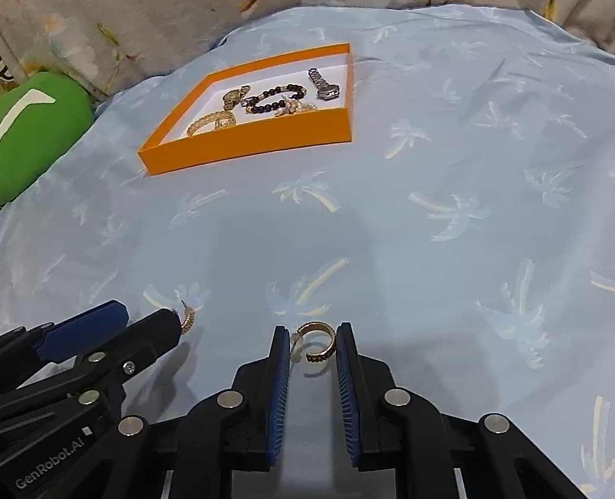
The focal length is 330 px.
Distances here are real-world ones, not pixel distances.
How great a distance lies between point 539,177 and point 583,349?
12.8 cm

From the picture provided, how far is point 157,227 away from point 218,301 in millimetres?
104

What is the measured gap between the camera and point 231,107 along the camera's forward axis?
36.3 centimetres

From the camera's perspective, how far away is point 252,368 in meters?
0.098

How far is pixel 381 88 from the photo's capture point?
31.1 centimetres

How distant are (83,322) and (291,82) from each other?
1.163 ft

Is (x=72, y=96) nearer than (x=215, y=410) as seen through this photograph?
No

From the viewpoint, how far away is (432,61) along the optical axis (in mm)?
325

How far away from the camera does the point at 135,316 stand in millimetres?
180

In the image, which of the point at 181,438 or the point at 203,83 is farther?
the point at 203,83

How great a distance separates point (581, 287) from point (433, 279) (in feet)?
0.273

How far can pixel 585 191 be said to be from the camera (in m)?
0.161

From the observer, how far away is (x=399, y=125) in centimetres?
25.6

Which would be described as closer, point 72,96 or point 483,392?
point 483,392

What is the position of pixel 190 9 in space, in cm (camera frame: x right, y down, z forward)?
(-20.9, -42.7, 43.6)

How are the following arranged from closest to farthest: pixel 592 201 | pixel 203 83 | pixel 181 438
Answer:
1. pixel 181 438
2. pixel 592 201
3. pixel 203 83

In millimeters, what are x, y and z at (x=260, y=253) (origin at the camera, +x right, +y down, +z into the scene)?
(-28, 2, 191)

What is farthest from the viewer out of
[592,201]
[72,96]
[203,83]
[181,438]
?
[72,96]

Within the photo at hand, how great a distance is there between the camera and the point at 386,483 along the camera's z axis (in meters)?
0.096

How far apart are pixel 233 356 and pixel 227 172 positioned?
0.166m

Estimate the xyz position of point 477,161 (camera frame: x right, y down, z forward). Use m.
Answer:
(0.118, -0.062, 0.201)

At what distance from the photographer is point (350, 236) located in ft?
0.602
